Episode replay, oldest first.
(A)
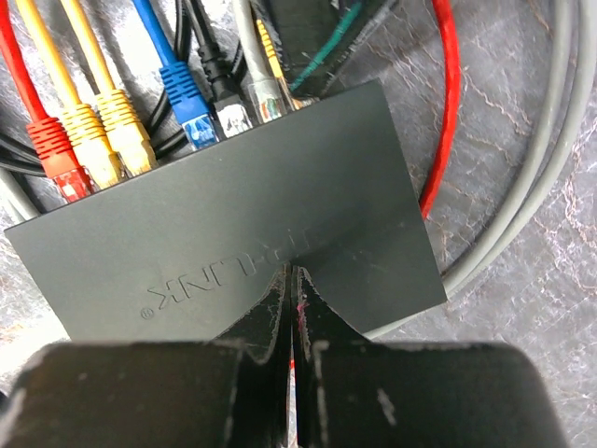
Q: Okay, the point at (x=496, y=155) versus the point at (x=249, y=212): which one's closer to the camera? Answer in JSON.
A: {"result": "point at (x=249, y=212)"}
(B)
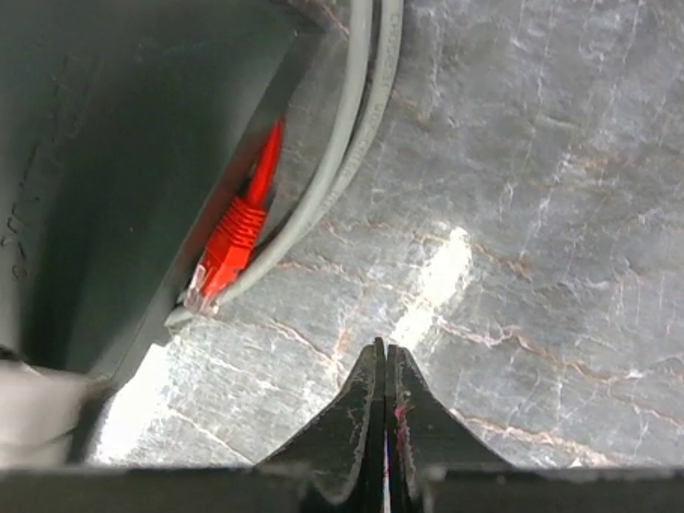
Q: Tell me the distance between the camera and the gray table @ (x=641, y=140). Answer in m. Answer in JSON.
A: {"result_m": 0.172}
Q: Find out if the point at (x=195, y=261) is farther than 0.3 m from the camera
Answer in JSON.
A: {"result": false}
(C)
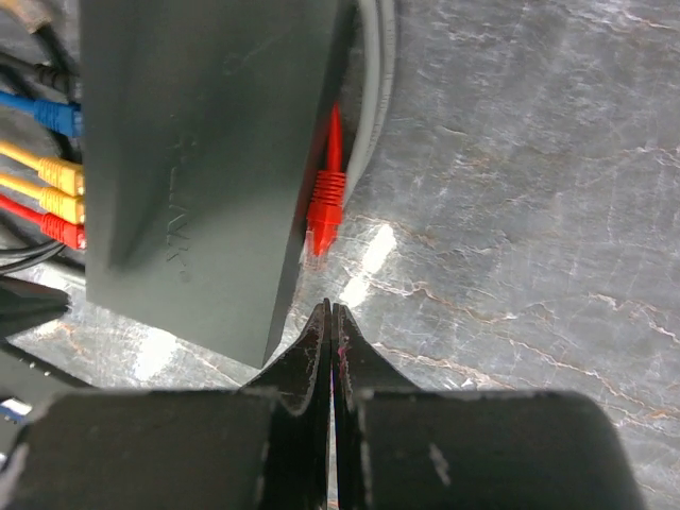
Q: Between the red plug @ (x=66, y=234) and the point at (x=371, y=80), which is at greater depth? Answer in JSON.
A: {"result": "red plug @ (x=66, y=234)"}
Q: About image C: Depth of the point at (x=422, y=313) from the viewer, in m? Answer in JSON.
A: {"result_m": 0.214}
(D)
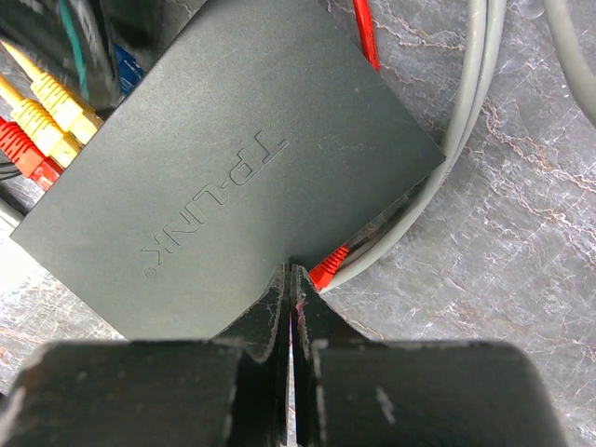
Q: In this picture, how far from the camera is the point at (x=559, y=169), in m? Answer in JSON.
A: {"result_m": 0.164}
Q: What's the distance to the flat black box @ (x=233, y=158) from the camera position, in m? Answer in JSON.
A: {"result_m": 0.141}
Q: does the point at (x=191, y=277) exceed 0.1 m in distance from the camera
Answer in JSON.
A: {"result": true}
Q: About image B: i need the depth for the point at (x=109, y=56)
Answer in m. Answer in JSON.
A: {"result_m": 0.174}
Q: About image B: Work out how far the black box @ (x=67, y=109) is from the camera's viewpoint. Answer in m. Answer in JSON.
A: {"result_m": 0.184}
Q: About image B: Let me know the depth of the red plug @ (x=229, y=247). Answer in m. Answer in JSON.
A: {"result_m": 0.201}
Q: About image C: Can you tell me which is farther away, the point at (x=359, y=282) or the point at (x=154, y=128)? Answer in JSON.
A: {"result": "point at (x=359, y=282)"}
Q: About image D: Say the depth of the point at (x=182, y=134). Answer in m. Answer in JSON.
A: {"result_m": 0.139}
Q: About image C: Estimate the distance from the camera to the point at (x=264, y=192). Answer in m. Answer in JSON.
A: {"result_m": 0.167}
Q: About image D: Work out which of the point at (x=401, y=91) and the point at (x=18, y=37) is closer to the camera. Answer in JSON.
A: {"result": "point at (x=18, y=37)"}
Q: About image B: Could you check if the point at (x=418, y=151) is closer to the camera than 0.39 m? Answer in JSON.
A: {"result": true}
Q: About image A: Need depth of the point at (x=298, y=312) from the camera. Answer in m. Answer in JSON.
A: {"result_m": 0.098}
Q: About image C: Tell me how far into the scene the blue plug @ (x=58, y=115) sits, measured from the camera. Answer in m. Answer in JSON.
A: {"result_m": 0.190}
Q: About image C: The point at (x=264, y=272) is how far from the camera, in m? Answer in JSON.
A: {"result_m": 0.182}
